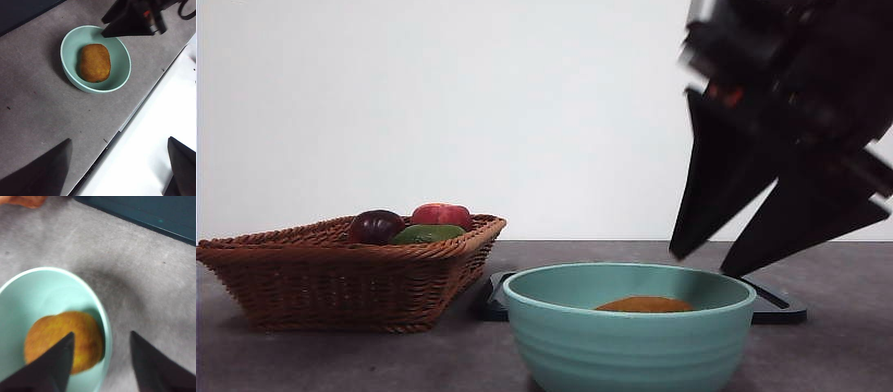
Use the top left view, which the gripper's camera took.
Camera distance of the small oval brownish-orange fruit at (94, 63)?
Answer: approximately 12.2 inches
Compute the lateral displacement of the small oval brownish-orange fruit at (94, 63) from the center of the fingertips.
Answer: left: 1.7 inches
How should the TCP move vertically in its camera image, up or down, to point straight at the small oval brownish-orange fruit at (94, 63)?
Answer: up
